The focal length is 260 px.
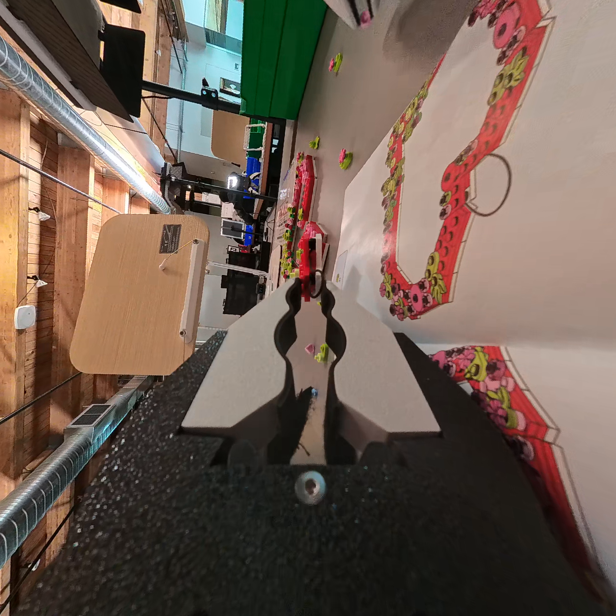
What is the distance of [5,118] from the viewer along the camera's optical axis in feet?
8.248

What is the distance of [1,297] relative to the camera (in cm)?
267.6

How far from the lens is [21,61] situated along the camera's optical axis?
2.015 metres

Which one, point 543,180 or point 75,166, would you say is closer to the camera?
point 543,180

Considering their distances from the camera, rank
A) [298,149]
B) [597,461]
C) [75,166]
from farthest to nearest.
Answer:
[75,166], [298,149], [597,461]

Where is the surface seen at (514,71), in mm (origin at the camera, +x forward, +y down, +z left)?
(80, -73, -63)

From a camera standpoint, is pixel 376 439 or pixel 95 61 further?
pixel 95 61

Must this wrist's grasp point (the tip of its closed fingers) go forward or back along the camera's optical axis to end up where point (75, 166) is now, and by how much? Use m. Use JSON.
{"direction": "forward", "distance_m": 3.532}

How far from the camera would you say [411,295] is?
0.111 metres

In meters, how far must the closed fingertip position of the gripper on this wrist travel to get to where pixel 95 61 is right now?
0.727

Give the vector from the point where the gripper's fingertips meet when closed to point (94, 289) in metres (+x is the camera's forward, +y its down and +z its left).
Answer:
(0.375, -0.022, 0.436)

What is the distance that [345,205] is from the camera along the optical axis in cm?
20.8

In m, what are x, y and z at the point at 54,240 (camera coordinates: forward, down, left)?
(3.704, -0.968, 3.634)

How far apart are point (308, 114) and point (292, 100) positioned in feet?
0.311

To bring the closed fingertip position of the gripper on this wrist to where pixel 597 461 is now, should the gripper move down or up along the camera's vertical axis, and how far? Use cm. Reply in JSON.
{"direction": "down", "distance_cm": 4.6}

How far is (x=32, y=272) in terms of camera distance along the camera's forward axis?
3370 mm

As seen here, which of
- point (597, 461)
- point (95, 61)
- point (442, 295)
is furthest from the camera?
point (95, 61)

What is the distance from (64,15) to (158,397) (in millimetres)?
726

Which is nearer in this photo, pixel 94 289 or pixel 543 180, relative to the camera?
pixel 543 180

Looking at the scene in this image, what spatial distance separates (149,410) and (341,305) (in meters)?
0.075

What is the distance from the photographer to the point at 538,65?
0.073 metres

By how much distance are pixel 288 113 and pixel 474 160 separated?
19.44 inches

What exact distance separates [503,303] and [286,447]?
229 millimetres

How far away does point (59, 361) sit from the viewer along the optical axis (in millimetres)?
3886

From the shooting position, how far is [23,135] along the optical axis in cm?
259.1

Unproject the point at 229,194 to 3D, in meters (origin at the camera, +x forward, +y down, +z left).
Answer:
(3.600, -1.584, 1.097)
